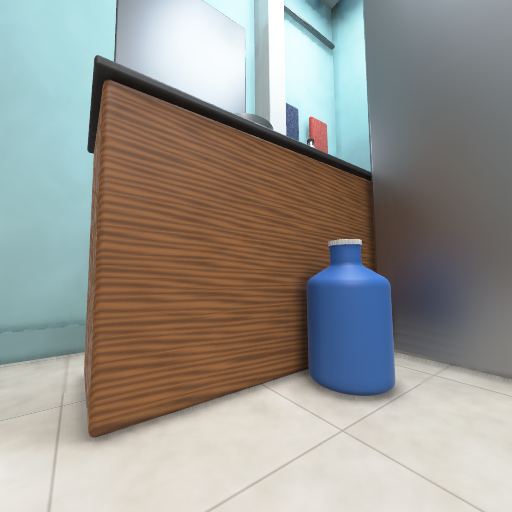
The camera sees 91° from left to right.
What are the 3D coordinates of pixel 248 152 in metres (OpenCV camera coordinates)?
(-0.024, -0.331, 0.797)

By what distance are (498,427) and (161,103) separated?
1.096 metres

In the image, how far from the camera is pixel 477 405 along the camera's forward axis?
2.092ft

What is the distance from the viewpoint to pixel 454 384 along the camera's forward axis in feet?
2.496

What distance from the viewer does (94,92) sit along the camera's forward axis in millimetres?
630

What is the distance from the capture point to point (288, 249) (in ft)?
2.848

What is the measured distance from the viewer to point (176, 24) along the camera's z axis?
1.539m

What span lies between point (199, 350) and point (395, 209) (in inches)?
38.77

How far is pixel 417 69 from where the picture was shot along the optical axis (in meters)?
1.041

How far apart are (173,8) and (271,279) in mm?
1842

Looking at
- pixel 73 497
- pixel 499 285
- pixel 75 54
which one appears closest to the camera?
pixel 73 497

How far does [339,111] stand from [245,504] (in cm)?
282.4

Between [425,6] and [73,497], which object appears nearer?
[73,497]

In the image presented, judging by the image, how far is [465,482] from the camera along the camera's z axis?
40.2cm

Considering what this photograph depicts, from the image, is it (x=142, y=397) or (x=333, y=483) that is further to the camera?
(x=142, y=397)

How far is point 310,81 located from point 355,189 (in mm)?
1712

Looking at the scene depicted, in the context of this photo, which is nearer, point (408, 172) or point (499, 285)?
point (499, 285)

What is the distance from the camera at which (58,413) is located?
61.9cm

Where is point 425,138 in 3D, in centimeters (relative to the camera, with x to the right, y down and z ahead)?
(68.4, -47.4, 100.6)

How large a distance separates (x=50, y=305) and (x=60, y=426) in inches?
28.74

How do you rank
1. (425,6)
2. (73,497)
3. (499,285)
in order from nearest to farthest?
(73,497) → (499,285) → (425,6)

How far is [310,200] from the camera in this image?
0.953 m

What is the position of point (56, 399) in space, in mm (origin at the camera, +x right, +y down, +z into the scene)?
(-552, 397, 690)
